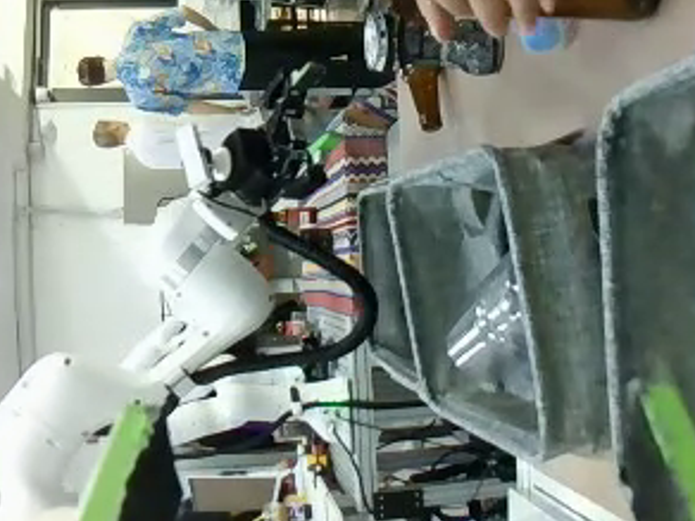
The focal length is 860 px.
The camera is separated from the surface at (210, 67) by 3.95 meters.
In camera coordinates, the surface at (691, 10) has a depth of 0.48 meters.
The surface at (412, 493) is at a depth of 2.45 meters.
